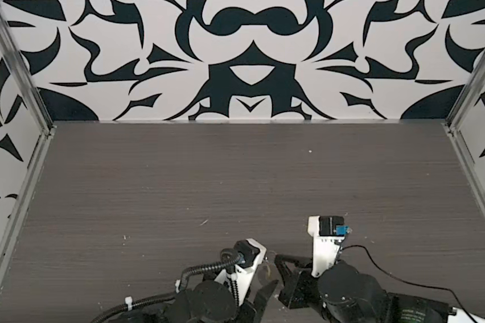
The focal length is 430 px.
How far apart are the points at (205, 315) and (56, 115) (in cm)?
96.1
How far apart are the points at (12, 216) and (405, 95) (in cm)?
109.8
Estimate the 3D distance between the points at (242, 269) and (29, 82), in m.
0.863
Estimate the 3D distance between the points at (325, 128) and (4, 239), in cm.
90.2
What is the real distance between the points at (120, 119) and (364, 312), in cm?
94.1
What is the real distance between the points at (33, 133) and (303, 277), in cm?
96.1
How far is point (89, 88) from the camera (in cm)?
118.6
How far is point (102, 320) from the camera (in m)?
0.537
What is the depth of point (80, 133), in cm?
122.2
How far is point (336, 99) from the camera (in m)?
1.226
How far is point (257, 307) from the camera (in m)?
0.617
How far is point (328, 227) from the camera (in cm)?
63.2
